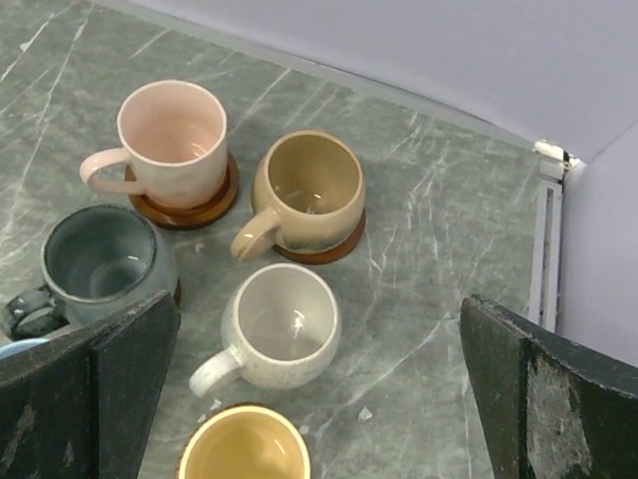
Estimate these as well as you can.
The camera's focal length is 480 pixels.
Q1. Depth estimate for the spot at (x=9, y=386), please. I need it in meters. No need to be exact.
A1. Maybe 0.08 m.

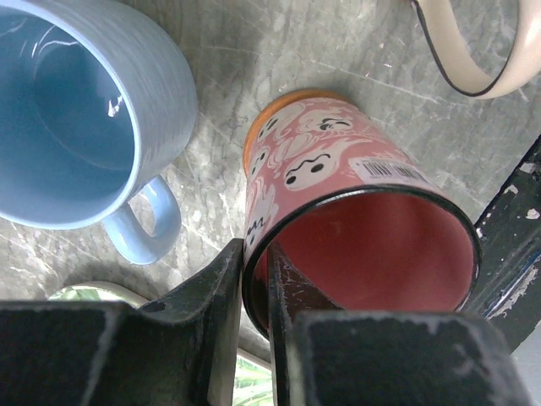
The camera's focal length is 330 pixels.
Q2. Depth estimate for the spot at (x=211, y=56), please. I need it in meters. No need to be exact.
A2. Maybe 0.20 m.

